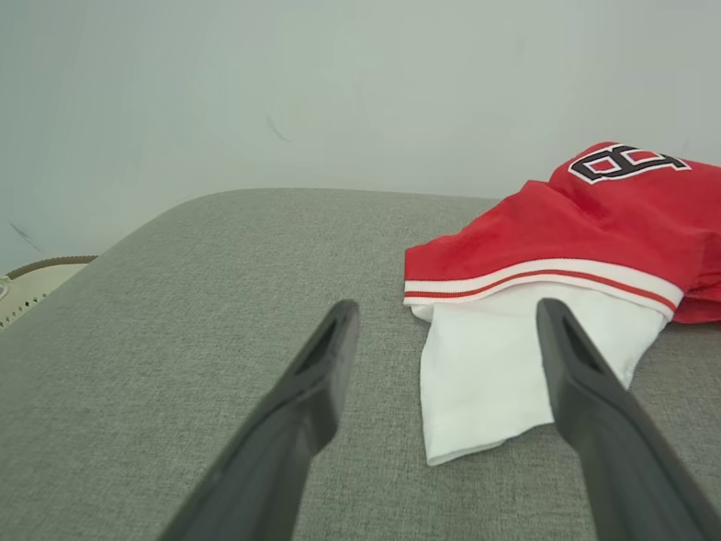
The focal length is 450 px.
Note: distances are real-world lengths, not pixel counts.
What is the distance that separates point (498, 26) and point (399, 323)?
41.5cm

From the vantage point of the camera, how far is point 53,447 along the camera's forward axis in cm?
22.2

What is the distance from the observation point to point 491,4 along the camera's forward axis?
488 millimetres

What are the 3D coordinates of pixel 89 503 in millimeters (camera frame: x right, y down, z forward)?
(-109, 94, 197)

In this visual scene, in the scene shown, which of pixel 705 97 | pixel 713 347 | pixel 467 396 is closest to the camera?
pixel 467 396

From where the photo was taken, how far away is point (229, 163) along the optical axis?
2.137ft

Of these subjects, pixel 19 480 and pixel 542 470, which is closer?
pixel 542 470

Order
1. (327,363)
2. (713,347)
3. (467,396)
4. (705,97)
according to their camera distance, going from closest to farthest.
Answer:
(327,363) < (467,396) < (713,347) < (705,97)

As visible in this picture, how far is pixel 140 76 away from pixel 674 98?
0.67 m

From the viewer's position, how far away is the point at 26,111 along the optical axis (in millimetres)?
676

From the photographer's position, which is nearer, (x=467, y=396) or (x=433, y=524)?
(x=433, y=524)

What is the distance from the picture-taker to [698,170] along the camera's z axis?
0.24m

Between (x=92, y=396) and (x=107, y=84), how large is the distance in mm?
529

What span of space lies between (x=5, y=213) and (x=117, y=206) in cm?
19.5

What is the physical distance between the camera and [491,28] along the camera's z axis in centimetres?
49.9

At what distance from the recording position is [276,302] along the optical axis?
28.8 centimetres

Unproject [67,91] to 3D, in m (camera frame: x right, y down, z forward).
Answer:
(-0.384, -0.237, 0.647)

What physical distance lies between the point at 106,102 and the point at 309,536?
0.65m

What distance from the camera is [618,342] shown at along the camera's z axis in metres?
0.20

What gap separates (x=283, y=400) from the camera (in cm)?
8.1

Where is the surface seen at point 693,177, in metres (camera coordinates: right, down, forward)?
(0.194, -0.055, 0.234)

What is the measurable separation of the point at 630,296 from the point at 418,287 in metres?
0.11

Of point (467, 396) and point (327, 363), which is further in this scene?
point (467, 396)
